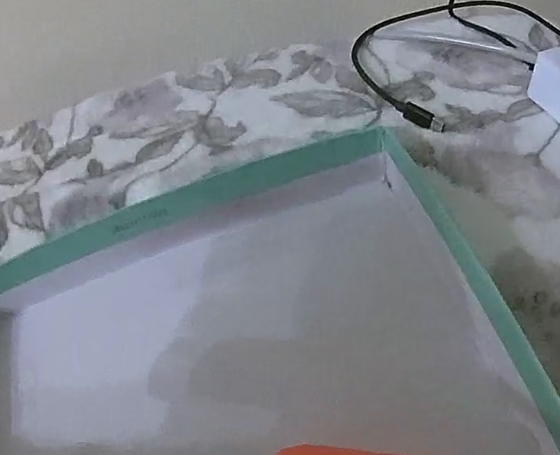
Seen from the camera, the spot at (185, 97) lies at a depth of 0.317 meters.
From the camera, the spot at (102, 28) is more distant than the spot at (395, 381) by 0.186 meters.
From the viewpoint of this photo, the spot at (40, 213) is 0.269 meters away.
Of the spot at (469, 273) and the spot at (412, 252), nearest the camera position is the spot at (469, 273).
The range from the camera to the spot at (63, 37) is 0.350 meters.
